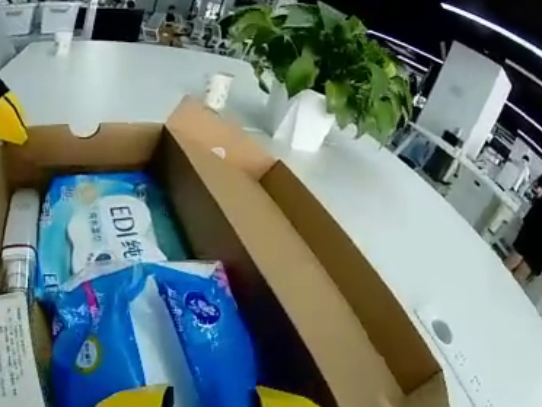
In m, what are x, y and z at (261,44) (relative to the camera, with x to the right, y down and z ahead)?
(-0.005, -0.309, 0.543)

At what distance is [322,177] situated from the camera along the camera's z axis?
0.56 metres

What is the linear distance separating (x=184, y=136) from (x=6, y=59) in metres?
0.97

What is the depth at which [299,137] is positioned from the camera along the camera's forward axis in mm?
615

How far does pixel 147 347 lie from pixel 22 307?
0.222ft

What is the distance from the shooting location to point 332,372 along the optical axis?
0.430ft

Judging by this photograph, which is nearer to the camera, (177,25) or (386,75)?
(386,75)

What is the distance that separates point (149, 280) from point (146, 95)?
0.58 m

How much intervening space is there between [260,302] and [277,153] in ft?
1.42

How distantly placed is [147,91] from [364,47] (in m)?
0.47

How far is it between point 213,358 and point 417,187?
0.83m

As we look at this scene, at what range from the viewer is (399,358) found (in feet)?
0.75

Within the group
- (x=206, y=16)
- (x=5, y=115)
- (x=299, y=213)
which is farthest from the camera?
(x=206, y=16)

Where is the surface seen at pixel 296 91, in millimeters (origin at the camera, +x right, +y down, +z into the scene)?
(45, -174, 458)

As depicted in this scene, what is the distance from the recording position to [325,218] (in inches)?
12.61

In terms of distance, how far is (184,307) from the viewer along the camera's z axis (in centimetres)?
13.5

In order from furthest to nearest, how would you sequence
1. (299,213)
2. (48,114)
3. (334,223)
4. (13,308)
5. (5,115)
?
(48,114) > (299,213) > (334,223) > (5,115) > (13,308)

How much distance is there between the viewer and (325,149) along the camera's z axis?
0.71 m

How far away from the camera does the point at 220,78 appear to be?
2.048ft

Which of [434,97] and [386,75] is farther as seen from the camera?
[434,97]

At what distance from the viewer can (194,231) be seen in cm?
21.9

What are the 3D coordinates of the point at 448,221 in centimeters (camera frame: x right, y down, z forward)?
(46.7, 2.9, 71.3)

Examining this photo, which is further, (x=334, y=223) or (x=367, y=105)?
(x=367, y=105)
